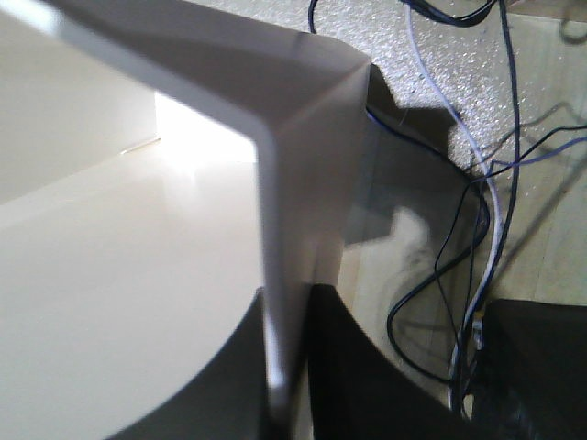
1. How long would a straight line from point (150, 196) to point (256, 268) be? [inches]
6
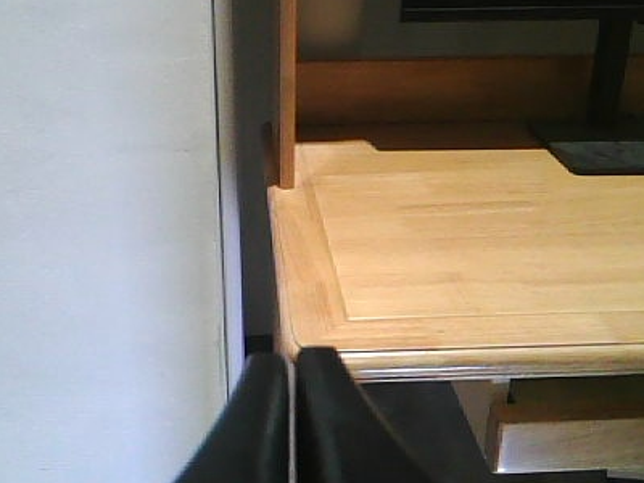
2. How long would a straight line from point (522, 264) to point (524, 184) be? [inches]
7
